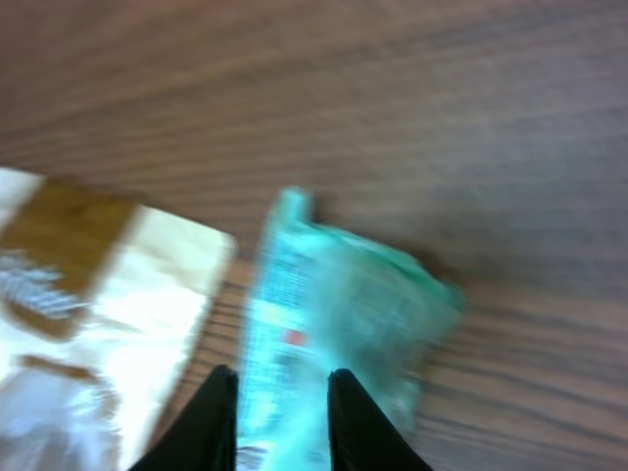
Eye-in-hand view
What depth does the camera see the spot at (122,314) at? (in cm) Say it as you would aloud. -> seventeen centimetres
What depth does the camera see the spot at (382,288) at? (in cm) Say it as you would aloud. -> fourteen centimetres
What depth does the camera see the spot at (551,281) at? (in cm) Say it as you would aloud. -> fourteen centimetres
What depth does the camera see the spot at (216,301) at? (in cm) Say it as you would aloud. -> eighteen centimetres
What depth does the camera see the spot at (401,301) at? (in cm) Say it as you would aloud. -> fourteen centimetres
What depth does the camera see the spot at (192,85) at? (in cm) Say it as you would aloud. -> nineteen centimetres
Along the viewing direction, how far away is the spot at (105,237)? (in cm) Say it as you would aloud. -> eighteen centimetres
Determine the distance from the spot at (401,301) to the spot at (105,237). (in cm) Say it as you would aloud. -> thirteen centimetres
